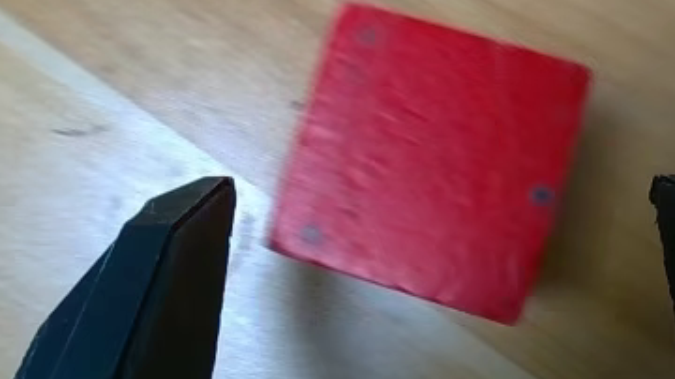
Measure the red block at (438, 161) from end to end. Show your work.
True span: about 4.0 cm
Edges: (298, 117), (557, 199)
Span in pixels = sqrt((557 - 298)^2 + (199 - 117)^2) = 272 px
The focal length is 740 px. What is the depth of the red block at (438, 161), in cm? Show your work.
Distance = focal length * true span / span in pixels = 740 * 4.0 / 272 = 10.9 cm
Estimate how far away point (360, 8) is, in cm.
11.2
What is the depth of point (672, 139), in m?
0.14
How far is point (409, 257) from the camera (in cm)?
10.8
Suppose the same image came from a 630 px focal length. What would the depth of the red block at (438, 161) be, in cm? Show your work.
Distance = focal length * true span / span in pixels = 630 * 4.0 / 272 = 9.3 cm
